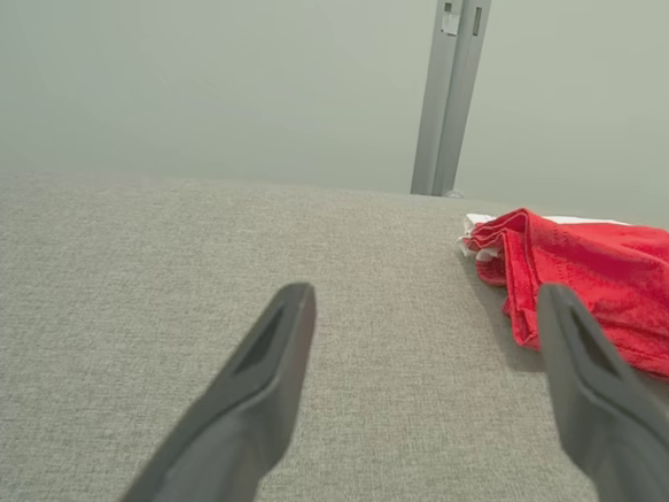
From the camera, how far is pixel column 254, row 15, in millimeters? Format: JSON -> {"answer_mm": 716}
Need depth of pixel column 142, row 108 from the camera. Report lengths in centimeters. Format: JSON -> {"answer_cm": 77.3}
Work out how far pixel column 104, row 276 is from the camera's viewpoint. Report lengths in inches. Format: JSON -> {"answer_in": 13.6}
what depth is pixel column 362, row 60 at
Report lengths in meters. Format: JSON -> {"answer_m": 0.742}
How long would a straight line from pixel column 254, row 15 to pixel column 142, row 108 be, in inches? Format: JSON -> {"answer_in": 7.5}
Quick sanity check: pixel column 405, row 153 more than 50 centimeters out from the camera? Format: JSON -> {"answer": true}
